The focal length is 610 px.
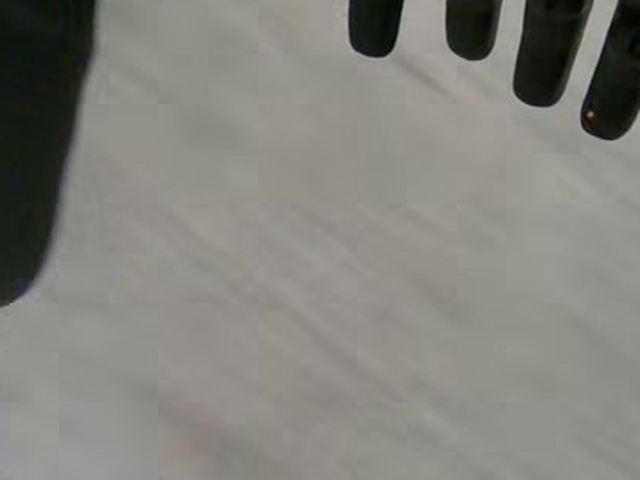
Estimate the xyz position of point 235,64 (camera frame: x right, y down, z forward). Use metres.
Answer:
(-0.083, -0.173, 0.620)

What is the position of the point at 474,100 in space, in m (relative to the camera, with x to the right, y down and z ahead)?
(0.155, -0.139, 0.613)

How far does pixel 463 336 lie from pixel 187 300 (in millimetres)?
265

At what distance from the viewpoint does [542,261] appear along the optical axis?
588 millimetres

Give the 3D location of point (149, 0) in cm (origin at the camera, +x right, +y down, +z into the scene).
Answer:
(-16.9, -23.8, 63.2)

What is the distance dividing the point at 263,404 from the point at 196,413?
0.062 meters

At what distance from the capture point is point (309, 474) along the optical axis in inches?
21.96

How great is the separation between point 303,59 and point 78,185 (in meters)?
0.251

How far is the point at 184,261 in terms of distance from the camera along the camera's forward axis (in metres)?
0.590

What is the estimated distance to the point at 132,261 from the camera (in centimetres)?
59.0

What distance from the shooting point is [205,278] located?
587 millimetres

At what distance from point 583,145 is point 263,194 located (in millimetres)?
322

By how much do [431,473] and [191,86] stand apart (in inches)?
17.25

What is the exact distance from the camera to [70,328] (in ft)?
1.904

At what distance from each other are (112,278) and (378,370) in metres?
0.265

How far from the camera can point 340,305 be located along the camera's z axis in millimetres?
582

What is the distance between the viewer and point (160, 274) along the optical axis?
1.928ft

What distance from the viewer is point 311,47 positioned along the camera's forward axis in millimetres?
622
